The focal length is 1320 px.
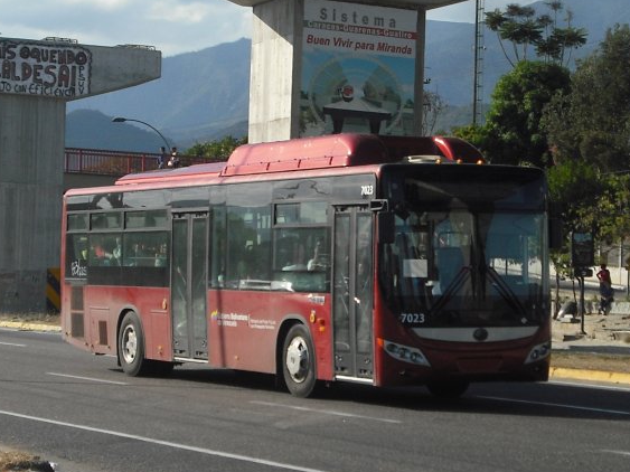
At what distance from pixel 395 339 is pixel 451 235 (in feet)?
4.66

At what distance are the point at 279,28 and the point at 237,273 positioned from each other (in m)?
10.3

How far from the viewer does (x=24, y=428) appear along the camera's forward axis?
13645mm

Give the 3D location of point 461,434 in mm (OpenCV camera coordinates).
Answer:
(1481, 2006, 13308)

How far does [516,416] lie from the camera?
15060 millimetres

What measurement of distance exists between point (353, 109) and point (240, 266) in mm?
10540

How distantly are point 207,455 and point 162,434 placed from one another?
62.2 inches

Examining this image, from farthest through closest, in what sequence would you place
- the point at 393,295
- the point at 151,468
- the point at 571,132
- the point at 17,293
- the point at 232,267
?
the point at 571,132 → the point at 17,293 → the point at 232,267 → the point at 393,295 → the point at 151,468

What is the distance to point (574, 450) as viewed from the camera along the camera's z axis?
12114 millimetres

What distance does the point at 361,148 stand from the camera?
16497 mm

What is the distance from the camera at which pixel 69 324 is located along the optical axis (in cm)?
2273

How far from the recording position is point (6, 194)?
47990 millimetres

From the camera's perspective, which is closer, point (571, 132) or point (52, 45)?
point (52, 45)

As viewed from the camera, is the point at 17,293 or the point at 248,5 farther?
the point at 17,293

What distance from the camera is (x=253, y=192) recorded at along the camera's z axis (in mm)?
18023

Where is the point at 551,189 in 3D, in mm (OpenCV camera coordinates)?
(9556, -1879, 53309)

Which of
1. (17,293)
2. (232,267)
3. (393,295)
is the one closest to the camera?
(393,295)

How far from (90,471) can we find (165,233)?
9.30 m

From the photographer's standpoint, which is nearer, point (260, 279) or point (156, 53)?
point (260, 279)

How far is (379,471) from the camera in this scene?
1087 cm

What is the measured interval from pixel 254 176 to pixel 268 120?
945cm

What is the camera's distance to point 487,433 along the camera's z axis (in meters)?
13.4

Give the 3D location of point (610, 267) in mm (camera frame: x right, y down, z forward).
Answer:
(17612, 1901, 78498)
